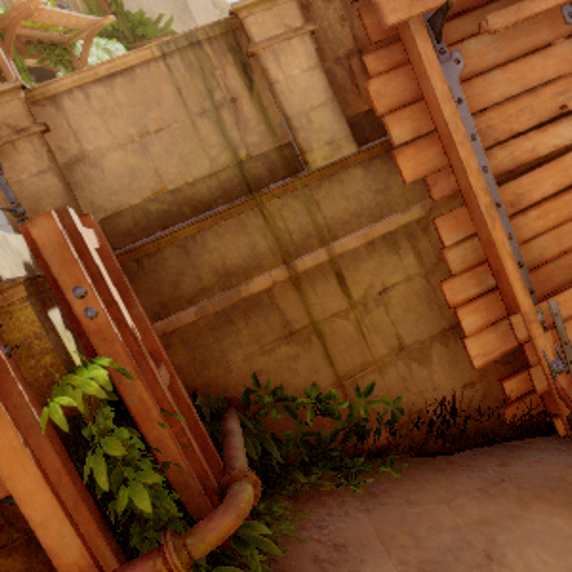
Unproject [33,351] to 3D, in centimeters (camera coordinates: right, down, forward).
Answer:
(-131, 36, 351)

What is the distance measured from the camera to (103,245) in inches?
169

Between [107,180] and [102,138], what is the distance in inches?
13.6

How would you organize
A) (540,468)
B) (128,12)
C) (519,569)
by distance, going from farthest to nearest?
1. (128,12)
2. (540,468)
3. (519,569)

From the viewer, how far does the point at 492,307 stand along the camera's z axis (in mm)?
5644

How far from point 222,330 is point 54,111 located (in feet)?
7.34

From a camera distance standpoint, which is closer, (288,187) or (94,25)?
(288,187)

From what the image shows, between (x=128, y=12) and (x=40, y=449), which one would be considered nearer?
(x=40, y=449)

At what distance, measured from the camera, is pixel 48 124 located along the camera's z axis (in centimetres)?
535

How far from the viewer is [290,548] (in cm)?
460

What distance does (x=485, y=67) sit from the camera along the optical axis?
5477 mm

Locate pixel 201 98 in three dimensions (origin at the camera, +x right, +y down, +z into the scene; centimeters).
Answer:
(-68, -161, 547)

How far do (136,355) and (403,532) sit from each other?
247 cm

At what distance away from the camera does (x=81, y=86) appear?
5357 millimetres

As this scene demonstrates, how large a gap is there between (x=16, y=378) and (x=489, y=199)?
3909 mm

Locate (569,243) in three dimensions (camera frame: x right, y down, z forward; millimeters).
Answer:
(2821, -426, 5699)

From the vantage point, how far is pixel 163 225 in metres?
5.50

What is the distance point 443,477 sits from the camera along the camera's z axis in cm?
520

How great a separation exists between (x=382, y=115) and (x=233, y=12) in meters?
1.54

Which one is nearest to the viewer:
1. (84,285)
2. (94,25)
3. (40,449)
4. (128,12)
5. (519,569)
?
(40,449)

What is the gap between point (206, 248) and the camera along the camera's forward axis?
545cm

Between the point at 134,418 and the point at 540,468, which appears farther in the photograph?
the point at 540,468

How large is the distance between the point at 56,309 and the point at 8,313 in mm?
455
